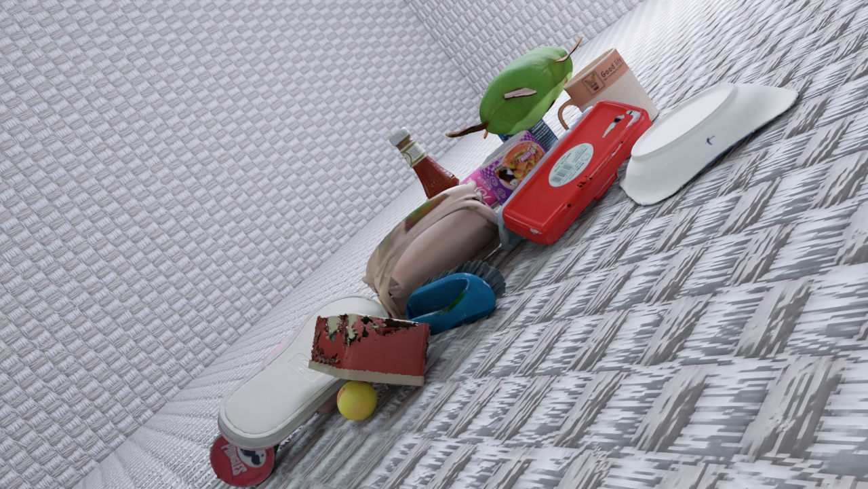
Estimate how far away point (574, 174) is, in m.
0.684
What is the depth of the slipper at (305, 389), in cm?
75.0
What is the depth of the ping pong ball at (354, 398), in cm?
62.2
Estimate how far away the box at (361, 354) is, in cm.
64.5
